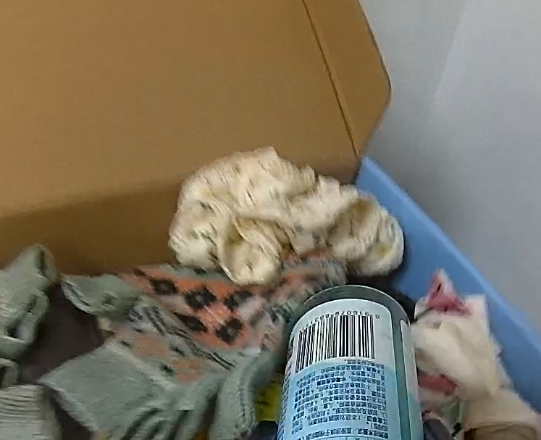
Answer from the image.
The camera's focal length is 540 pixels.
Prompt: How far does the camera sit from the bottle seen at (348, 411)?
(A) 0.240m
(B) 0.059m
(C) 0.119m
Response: C

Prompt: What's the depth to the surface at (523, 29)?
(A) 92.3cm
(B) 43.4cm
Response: B

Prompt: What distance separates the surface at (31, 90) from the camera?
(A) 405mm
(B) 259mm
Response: B

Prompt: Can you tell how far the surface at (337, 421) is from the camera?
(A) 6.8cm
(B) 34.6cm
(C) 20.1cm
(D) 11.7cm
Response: D

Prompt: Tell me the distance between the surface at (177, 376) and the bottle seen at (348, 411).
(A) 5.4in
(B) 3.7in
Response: B

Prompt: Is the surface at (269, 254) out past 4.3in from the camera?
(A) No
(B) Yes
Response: B

